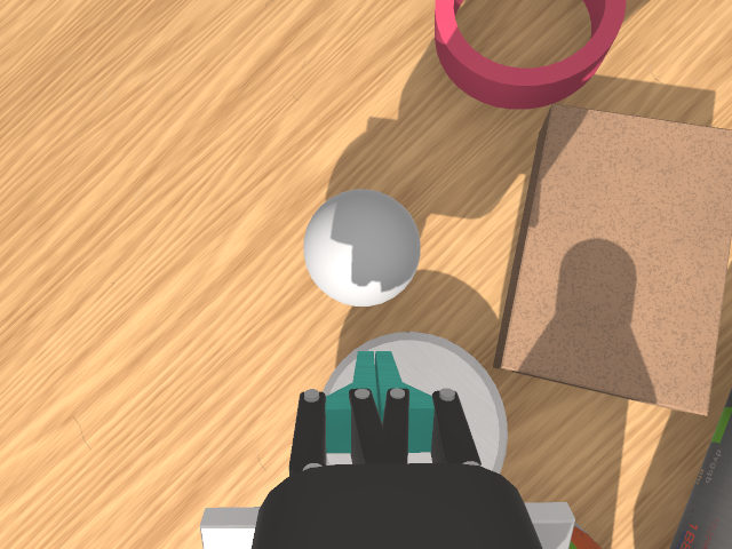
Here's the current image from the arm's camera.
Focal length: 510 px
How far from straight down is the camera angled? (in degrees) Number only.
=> 13
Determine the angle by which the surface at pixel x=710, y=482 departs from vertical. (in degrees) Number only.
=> 5
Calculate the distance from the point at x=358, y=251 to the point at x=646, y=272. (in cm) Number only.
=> 13
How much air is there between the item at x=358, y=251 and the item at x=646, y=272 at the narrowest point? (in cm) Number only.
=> 5
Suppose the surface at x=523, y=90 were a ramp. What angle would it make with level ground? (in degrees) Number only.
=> 88
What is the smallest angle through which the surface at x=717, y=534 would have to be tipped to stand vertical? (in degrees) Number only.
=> 27
